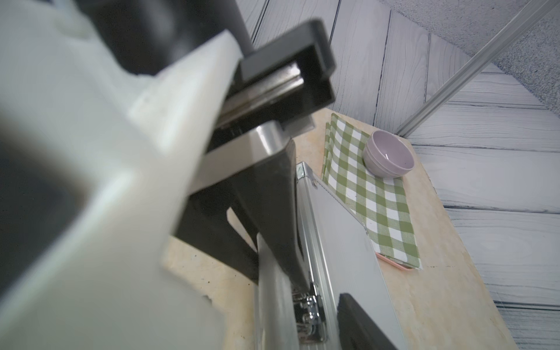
- Tell me the distance from the viewpoint to the spot at column 232, row 30. Use cm. Tell me briefly.
- 6.4 cm, roughly.
- Is the spot at column 220, row 31 further back in the scene than the spot at column 451, row 124?
- no
- For the log: distance between the spot at column 263, row 165 and the spot at column 481, row 19, in cm? Tell me briefly.
- It comes to 73.2 cm.
- For this image, is the camera closer to the spot at column 294, row 322 or not, when compared with the spot at column 429, row 257?
- yes
- Is the spot at column 263, row 165 less than 12 cm from the camera?
- yes
- Looking at this photo, what's the depth of the spot at column 481, row 19, in cm? Tell me briefly.
- It's 46.7 cm away.
